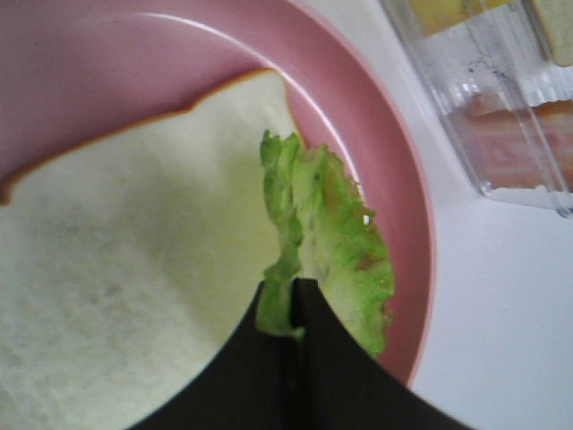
Comparing the surface at (531, 13) with the surface at (450, 51), the object at greater depth is the surface at (531, 13).
From the plate at (385, 171) to the tray at (501, 134) it is 65 mm.
The distance between the camera and the plate at (385, 171) comes out to 189 mm.
